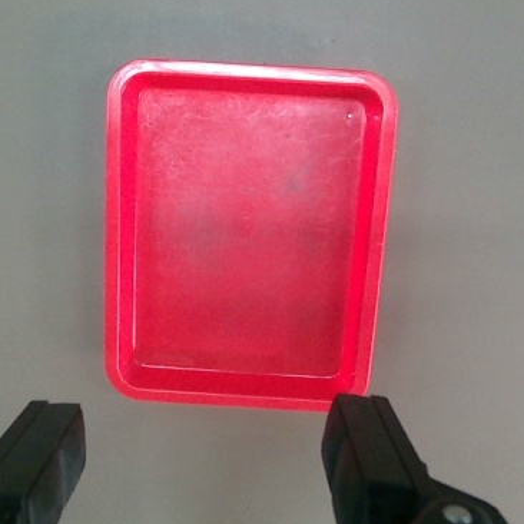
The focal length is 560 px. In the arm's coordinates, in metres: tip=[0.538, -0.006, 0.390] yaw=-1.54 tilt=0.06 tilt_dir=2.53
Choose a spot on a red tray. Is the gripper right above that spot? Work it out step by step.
Red tray: pixel (249, 234)
Spot straight below the gripper: (244, 228)
Gap right in the picture ~ 0.005 m
Gap up in the picture ~ -0.006 m
Picture right, in the arm's axes = (cos(yaw), sin(yaw)) = (cos(-1.54), sin(-1.54)) = (0.031, -1.000)
Picture up, in the arm's axes = (-sin(yaw), cos(yaw)) = (1.000, 0.031)
Move = gap right * picture right + gap up * picture up = 0.005 * (0.031, -1.000) + (-0.006) * (1.000, 0.031) = (-0.006, -0.005) m
Goal = tip + move = (0.538, -0.006) + (-0.006, -0.005) = (0.532, -0.011) m
Length of the move = sqrt((-0.006)**2 + (-0.005)**2) = 0.008 m
Lined up (within 0.02 m)? 0.008 < 0.02, so yes
